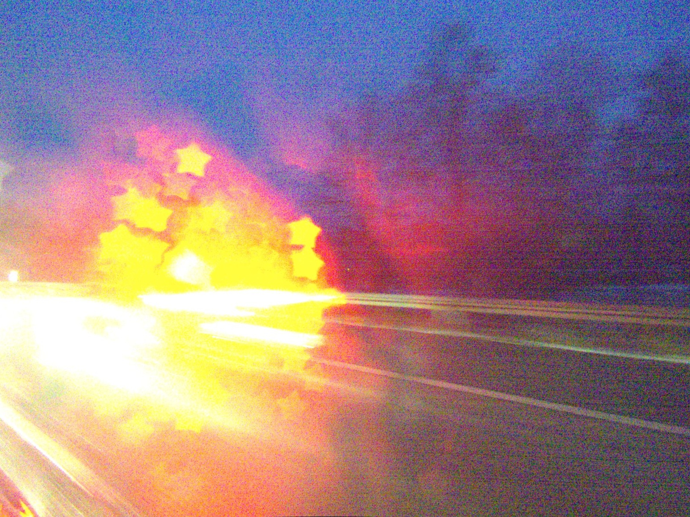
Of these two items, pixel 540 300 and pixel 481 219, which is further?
pixel 481 219

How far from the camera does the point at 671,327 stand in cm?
844

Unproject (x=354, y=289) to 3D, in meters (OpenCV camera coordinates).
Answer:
(0.09, 0.27, 3.92)

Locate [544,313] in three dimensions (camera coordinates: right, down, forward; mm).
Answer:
(3748, 998, 8264)

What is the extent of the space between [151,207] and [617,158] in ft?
185

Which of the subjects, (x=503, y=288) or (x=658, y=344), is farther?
(x=503, y=288)

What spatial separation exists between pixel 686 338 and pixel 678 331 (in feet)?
5.25

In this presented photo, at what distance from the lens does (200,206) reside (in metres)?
62.6

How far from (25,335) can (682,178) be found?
3318 cm

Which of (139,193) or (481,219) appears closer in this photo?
(481,219)

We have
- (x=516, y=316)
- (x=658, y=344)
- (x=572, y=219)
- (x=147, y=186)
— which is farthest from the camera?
(x=147, y=186)

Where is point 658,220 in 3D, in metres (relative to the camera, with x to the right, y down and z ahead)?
(26.04, -3.07, 36.81)

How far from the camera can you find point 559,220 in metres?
26.0

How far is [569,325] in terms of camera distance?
9.38 metres

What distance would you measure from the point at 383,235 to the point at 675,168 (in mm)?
19092

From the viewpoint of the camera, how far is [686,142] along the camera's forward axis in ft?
87.9

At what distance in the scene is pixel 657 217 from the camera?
35380 mm

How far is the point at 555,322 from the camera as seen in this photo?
386 inches

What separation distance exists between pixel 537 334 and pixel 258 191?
34.3 meters

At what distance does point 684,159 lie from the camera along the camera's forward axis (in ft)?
104

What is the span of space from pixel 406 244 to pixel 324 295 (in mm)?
24468

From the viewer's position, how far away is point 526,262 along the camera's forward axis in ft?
81.9

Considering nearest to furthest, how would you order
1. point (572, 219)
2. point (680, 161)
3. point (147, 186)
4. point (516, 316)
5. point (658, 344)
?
point (658, 344) < point (516, 316) < point (572, 219) < point (680, 161) < point (147, 186)
